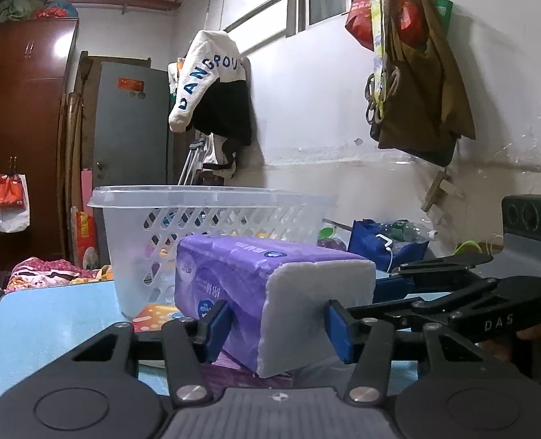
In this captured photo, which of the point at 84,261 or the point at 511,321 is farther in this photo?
the point at 84,261

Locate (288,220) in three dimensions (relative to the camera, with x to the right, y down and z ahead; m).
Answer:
(0.020, 0.001, 0.328)

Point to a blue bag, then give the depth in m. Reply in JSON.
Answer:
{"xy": [370, 249], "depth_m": 0.848}

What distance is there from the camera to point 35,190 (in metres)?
1.74

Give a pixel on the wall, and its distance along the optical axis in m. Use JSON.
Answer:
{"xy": [303, 93], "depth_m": 1.266}

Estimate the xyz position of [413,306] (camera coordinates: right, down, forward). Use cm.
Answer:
(8.4, 5.0, 15.2)

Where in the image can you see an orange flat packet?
[156,315]

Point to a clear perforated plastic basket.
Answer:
(215, 232)

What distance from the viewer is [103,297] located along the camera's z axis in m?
0.30

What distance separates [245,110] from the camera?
1.55 metres

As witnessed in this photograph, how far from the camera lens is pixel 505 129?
24.30 inches

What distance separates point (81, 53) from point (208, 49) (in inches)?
78.78

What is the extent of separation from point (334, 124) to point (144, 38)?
2.69m

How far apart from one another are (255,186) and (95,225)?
1.68 meters

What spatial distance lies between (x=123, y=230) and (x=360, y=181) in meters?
0.96

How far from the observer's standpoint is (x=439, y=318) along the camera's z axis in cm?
13.6

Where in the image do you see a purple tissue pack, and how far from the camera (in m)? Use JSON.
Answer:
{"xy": [262, 295], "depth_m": 0.143}

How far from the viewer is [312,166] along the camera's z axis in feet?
4.11

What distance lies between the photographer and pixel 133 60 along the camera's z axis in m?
2.51

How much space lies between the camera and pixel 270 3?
115.6 centimetres

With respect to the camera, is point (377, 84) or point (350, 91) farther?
point (350, 91)

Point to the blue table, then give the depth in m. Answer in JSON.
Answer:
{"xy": [50, 322], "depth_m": 0.226}

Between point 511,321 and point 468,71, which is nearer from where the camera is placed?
point 511,321
